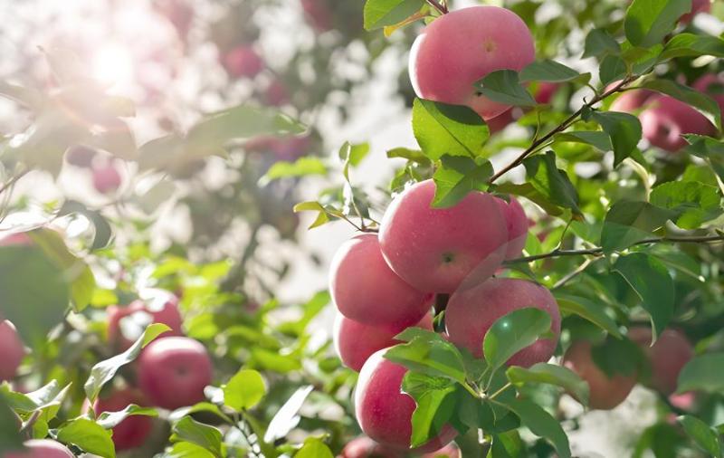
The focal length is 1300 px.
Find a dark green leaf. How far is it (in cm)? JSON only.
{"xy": [650, 287], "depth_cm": 82.3}
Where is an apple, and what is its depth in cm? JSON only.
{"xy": [442, 238], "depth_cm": 82.7}
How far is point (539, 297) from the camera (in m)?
0.85
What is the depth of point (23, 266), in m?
0.58
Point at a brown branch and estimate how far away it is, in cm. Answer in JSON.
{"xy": [560, 128], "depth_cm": 81.9}
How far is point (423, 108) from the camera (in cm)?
80.8
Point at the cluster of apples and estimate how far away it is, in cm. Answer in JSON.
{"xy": [411, 289], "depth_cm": 88.1}
